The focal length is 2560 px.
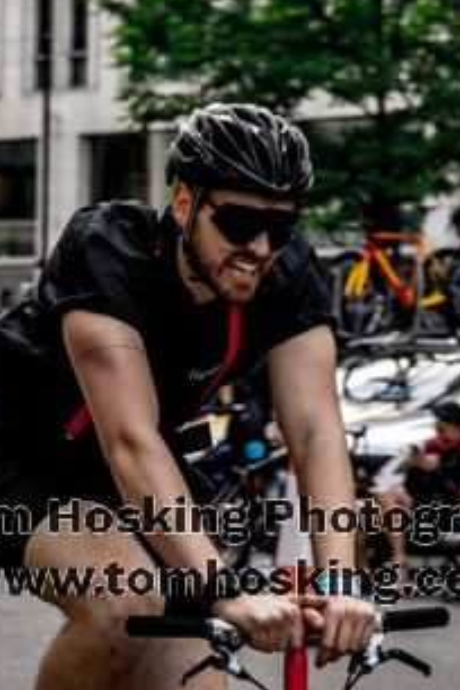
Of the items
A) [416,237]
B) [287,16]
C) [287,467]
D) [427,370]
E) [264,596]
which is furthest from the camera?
[287,16]

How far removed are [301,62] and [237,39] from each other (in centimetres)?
103

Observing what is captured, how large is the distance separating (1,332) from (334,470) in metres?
0.63

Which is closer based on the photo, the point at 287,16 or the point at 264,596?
the point at 264,596

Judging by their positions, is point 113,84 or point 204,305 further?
point 113,84

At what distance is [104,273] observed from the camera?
410 cm

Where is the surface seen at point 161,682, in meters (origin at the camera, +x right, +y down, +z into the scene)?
(-0.11, 0.55, 4.15)

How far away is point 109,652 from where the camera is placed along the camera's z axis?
4.07m

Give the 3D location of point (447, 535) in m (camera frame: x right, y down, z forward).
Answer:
(1.27, 1.12, 14.96)

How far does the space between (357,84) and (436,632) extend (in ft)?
66.7

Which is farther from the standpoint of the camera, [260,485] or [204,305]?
[260,485]

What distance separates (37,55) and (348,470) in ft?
171

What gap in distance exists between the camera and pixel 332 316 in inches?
167

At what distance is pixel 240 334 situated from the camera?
4.18 metres

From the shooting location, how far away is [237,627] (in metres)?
3.68

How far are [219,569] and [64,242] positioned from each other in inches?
26.9

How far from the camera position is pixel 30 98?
2193 inches

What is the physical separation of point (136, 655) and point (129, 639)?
0.11 ft

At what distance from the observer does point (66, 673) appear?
13.6ft

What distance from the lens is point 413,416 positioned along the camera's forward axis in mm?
17031

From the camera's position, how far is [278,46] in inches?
1292

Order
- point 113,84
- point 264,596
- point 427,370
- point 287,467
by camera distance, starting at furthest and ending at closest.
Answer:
point 113,84, point 427,370, point 287,467, point 264,596

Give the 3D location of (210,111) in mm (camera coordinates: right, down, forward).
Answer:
(-30, -367, 4025)
